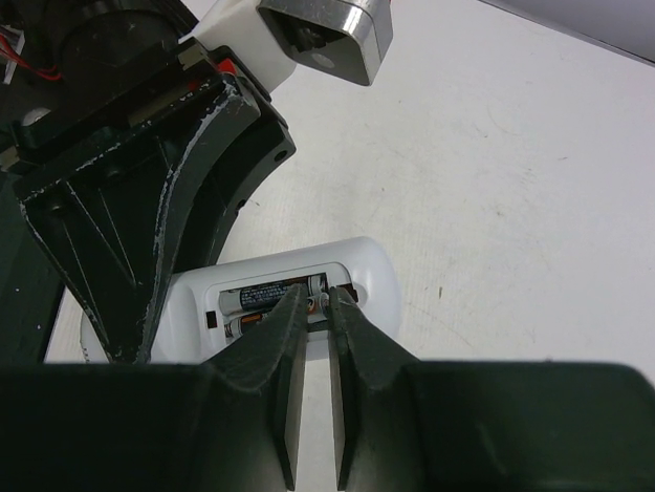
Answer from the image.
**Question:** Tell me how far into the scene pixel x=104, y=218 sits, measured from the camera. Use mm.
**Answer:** 161

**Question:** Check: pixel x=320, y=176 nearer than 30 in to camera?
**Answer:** yes

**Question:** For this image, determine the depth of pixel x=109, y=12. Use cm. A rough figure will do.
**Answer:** 17

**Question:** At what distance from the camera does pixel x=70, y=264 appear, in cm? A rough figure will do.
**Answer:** 16

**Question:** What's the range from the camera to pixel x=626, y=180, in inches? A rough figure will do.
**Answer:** 21

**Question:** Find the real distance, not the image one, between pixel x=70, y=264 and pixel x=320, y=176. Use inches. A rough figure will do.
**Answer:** 11

